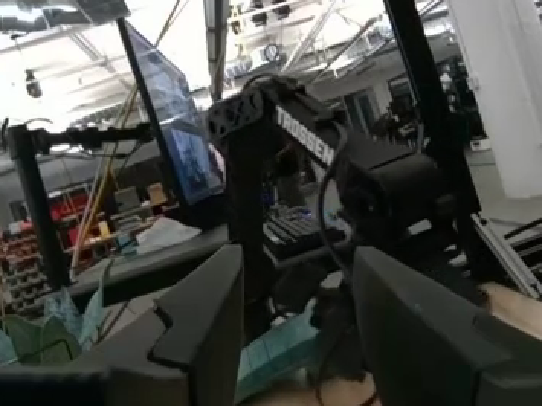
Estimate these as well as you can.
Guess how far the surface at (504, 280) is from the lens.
about 73.3 cm
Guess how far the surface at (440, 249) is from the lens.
about 39.3 cm
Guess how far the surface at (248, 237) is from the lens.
about 56.0 cm
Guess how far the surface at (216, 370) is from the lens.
about 7.2 cm
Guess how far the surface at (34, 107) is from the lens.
about 444.6 cm
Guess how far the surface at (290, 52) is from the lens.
about 471.4 cm
